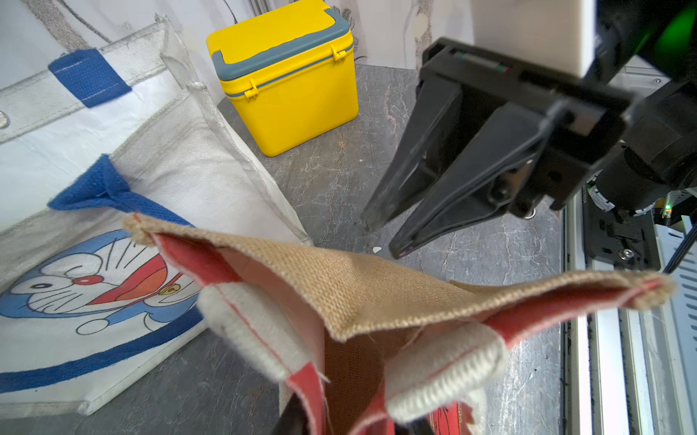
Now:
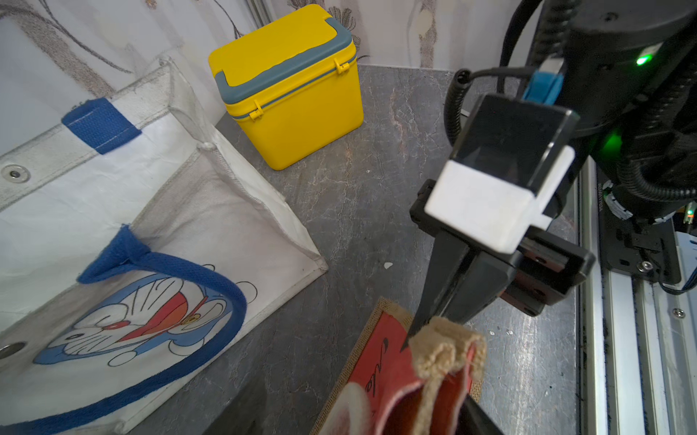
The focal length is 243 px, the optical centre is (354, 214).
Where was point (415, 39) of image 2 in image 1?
[411, 42]
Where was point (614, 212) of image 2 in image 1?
[597, 204]
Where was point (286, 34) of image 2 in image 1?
[286, 22]
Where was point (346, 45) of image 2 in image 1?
[343, 33]
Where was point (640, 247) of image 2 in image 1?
[621, 236]
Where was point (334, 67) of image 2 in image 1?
[331, 54]
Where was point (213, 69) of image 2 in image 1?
[210, 50]
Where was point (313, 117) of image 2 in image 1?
[308, 104]
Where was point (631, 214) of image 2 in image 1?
[613, 206]
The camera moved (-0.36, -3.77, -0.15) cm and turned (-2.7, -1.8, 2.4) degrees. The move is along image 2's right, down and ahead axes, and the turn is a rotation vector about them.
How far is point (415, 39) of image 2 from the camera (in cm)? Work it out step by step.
Same point in image 1: (411, 42)
Lens distortion: small, but non-square pixels can throw off triangulation
Depth by eye: about 48.3 cm
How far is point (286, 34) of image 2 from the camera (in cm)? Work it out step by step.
Same point in image 1: (286, 22)
Lens distortion: small, but non-square pixels can throw off triangulation
Depth by eye: about 36.9 cm
